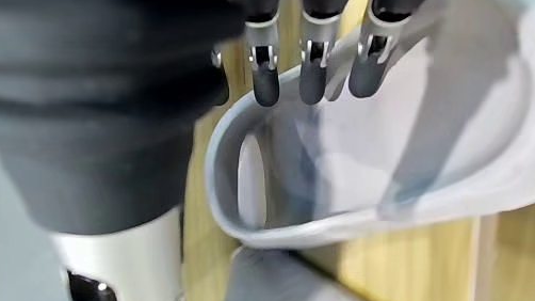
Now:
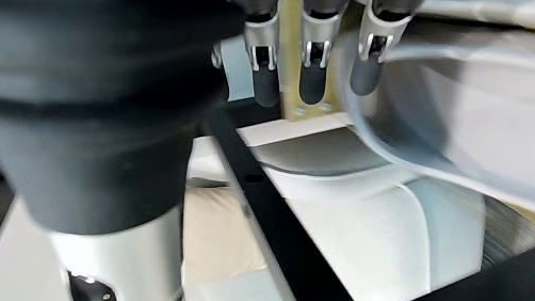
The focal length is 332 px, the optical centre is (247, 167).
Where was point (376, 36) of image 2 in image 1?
on the gripper
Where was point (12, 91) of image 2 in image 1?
on the gripper
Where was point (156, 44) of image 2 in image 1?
on the gripper
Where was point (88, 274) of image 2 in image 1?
on the gripper
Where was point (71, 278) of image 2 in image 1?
on the gripper
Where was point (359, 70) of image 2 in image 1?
on the gripper
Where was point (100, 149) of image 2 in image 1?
on the gripper
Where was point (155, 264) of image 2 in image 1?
on the gripper
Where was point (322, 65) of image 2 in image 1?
on the gripper
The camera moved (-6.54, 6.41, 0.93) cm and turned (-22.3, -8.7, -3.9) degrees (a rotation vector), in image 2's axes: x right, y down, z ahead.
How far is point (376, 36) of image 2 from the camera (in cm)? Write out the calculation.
Match in image 1: it moves with the camera, so can't triangulate
Depth ≈ 13.3 cm
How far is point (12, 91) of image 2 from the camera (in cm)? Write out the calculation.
Match in image 1: it moves with the camera, so can't triangulate
Depth ≈ 4.8 cm
